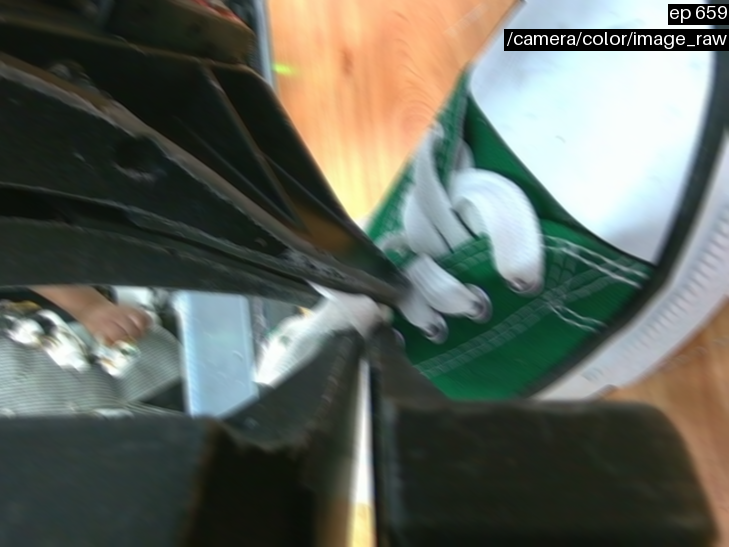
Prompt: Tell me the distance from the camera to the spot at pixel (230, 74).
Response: ~133 mm

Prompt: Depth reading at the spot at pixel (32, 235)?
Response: ~93 mm

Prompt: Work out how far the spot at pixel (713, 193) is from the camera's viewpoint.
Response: ~87 mm

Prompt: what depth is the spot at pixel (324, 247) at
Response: ~125 mm

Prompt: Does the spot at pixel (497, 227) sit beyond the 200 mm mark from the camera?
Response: no

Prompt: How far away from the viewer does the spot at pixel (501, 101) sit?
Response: ~115 mm

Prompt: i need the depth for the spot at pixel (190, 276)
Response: ~115 mm

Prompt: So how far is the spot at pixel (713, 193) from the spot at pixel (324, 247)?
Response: ~84 mm

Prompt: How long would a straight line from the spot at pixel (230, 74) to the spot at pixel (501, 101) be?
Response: ~72 mm

